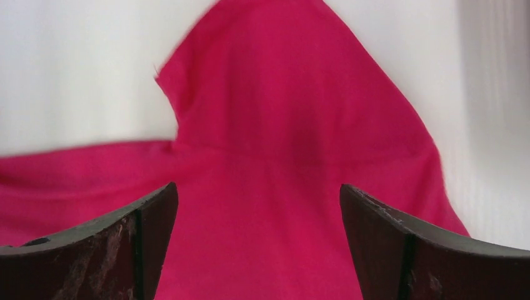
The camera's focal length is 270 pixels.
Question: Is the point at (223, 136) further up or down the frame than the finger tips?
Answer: The point at (223, 136) is further up in the frame.

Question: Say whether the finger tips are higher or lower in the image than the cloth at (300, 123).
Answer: The finger tips are lower in the image.

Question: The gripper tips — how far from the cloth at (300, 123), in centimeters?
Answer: 9.5 centimetres in a straight line.

